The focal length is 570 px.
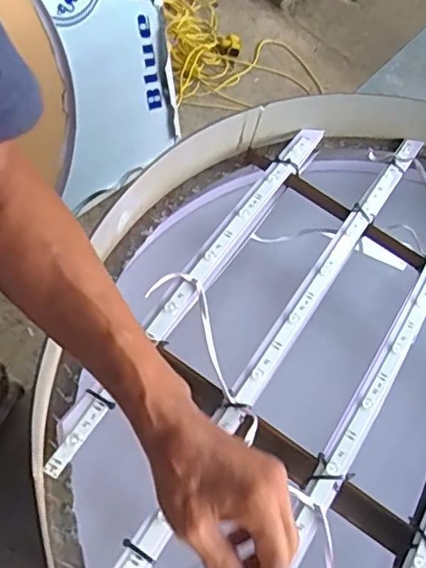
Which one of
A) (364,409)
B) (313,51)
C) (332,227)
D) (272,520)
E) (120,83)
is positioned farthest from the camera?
(313,51)

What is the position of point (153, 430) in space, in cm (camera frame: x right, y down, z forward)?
(-3.8, 9.7, 38.3)

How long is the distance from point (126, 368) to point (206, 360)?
0.193 m

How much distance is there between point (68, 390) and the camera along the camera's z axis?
557 millimetres

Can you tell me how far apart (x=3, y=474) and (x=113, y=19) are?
4.278 ft

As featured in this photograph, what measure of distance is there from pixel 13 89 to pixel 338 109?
57.3 cm

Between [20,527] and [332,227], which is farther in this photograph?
[332,227]

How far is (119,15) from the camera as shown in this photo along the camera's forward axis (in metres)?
1.548

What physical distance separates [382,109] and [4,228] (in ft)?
2.062

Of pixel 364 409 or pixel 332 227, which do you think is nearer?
pixel 364 409

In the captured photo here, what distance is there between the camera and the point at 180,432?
37.7 centimetres

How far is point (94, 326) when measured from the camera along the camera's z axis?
397 millimetres

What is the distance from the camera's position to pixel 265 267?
763 millimetres

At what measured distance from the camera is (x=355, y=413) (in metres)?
0.558

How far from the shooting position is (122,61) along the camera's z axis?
161.4 centimetres

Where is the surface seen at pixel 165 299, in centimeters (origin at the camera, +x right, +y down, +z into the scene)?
(-4.6, 1.6, 59.4)

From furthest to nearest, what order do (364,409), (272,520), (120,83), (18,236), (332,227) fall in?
(120,83) > (332,227) > (364,409) > (18,236) > (272,520)

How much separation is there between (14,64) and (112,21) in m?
1.378

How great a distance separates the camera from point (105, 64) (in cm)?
159.6

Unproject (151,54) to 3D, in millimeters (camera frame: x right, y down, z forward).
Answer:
(-166, -643, 1631)

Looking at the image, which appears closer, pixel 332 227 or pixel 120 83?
pixel 332 227

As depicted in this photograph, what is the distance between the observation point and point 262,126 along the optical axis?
74.1 centimetres

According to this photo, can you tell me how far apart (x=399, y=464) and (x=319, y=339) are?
7.58 inches
